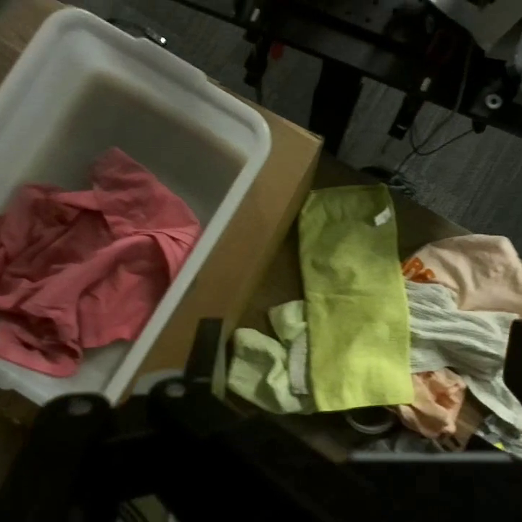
Which side of the frame, right or left, is free of the yellow-green cloth at <350, 263>? Left
Which way should the pink cloth at <80, 283> be pushed to move it toward the nearest side edge of the photo, right or left? Left
